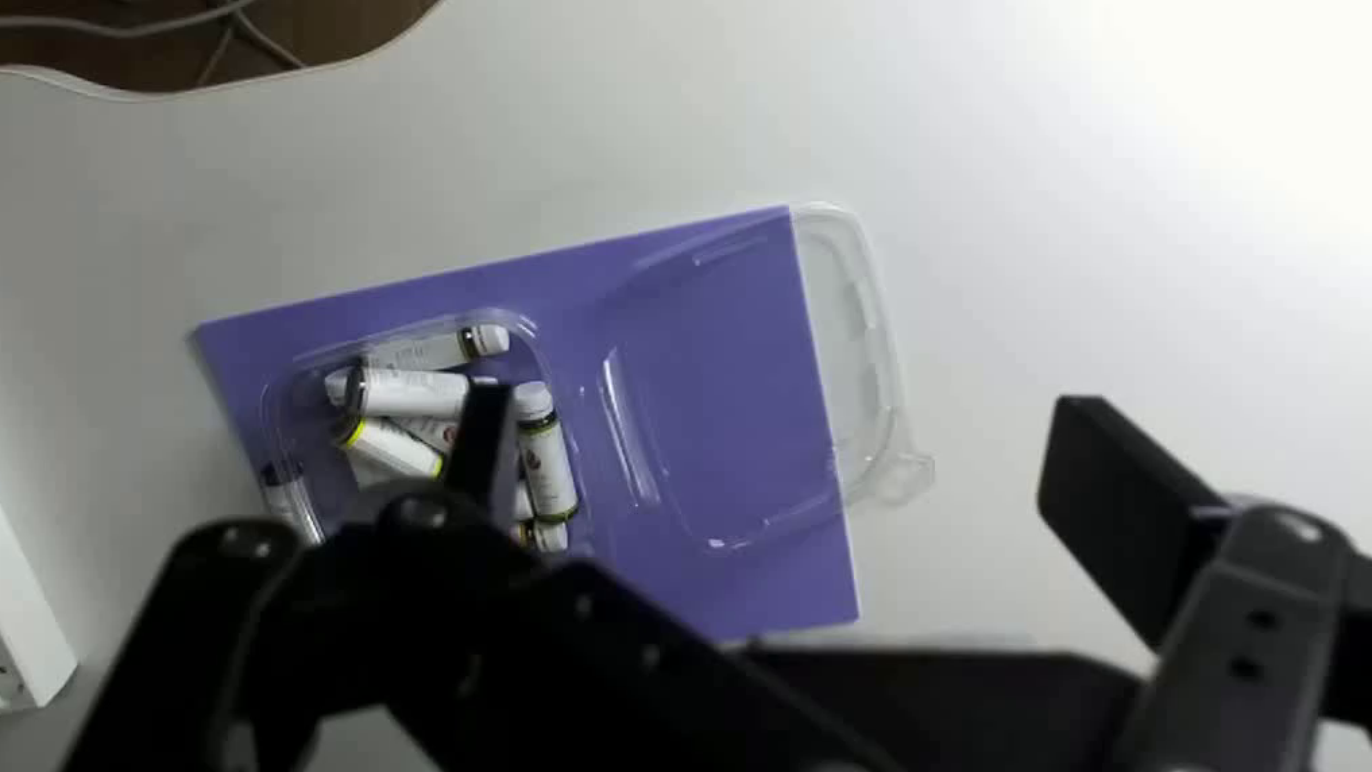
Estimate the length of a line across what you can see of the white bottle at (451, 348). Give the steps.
Actual span ≈ 7.5 cm
Endpoints: (367, 363), (509, 338)
Span in the image = √((509 - 367)² + (363 - 338)²) = 144 px
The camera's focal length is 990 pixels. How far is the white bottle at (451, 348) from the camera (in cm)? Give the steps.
Distance = focal length × actual span / span in the image = 990 × 7.5 / 144 = 51.6 cm
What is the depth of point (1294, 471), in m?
0.55
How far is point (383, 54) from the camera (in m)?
0.49
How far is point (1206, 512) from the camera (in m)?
0.12
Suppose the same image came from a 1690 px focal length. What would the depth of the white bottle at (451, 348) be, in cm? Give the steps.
Distance = focal length × actual span / span in the image = 1690 × 7.5 / 144 = 88.0 cm
